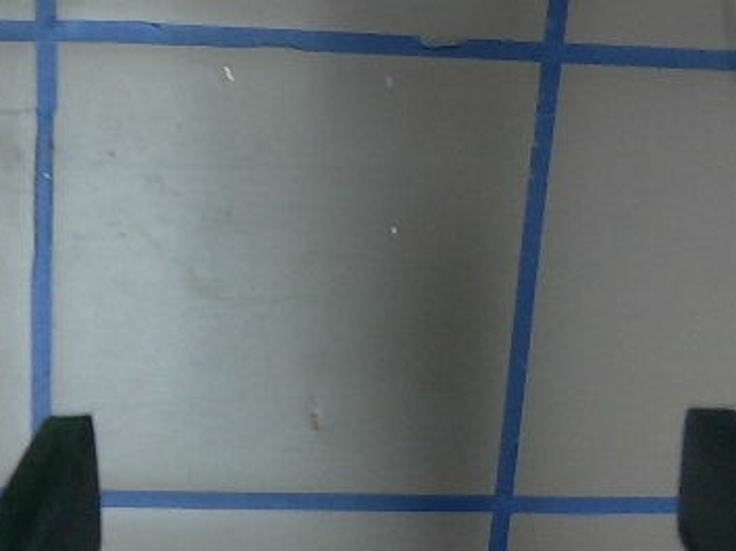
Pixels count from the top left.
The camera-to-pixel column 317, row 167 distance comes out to 46.8 cm.
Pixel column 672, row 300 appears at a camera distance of 50.8 cm.
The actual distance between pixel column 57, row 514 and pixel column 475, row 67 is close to 37.3 cm.
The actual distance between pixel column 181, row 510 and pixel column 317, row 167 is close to 19.4 cm.
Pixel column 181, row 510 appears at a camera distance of 51.4 cm.
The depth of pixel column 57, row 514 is 12.4 cm.
